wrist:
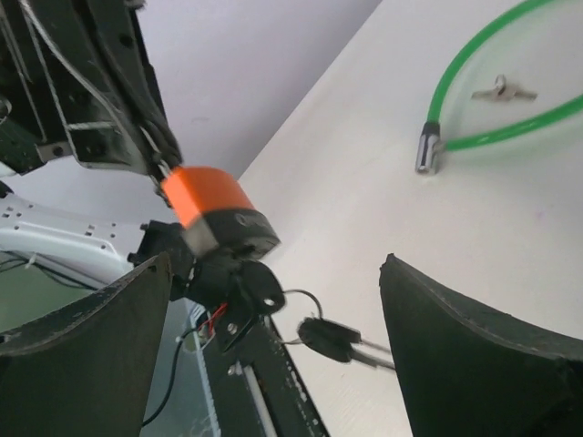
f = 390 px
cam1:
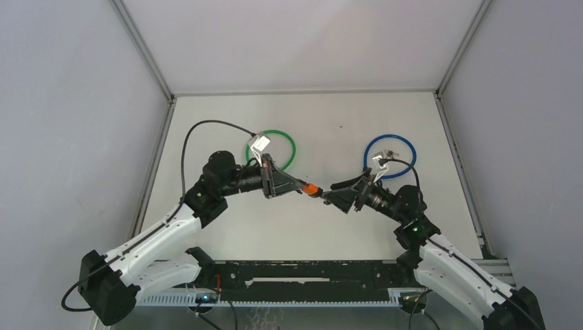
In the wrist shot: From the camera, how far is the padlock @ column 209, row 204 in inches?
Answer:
6.1
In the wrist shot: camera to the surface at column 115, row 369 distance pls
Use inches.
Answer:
3.7
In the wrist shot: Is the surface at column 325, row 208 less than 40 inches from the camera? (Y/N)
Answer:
Y
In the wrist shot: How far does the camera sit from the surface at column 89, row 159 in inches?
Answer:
8.8
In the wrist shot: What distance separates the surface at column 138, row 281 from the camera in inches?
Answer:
4.4
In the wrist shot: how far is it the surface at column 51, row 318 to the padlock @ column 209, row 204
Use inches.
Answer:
3.1
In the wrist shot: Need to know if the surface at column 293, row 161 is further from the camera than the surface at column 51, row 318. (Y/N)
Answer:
Y
